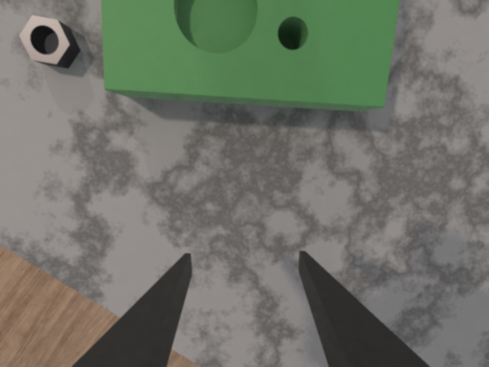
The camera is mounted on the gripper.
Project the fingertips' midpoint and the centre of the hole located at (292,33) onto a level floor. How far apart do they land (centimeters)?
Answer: 11.6
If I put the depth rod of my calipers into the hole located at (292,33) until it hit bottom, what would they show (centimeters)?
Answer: 3.3
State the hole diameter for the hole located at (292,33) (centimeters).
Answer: 1.7
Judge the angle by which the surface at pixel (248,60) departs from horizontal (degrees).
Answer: 0
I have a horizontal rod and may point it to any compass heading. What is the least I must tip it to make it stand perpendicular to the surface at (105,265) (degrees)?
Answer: 90
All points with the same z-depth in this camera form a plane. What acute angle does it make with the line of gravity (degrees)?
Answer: 78
